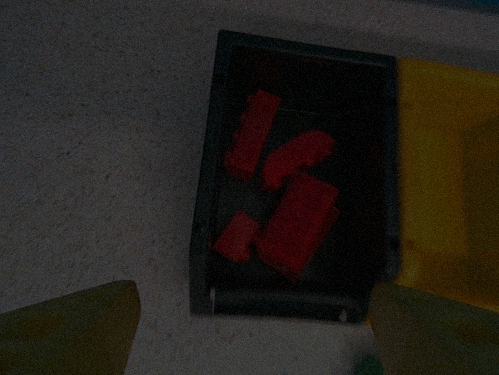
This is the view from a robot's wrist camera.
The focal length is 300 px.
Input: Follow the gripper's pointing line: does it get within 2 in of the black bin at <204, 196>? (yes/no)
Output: Yes.
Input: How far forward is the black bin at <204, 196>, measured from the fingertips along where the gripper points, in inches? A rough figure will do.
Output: Approximately 3 in.
